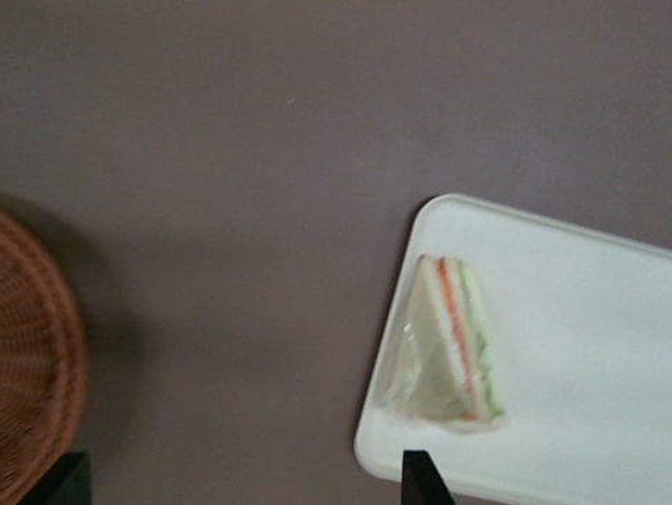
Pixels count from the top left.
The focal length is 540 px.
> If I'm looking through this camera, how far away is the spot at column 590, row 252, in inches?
Around 19.7 inches.
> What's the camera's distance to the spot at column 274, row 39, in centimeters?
Around 45.5 centimeters.
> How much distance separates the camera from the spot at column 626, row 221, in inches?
Around 19.8 inches.
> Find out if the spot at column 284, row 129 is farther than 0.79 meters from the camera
No.
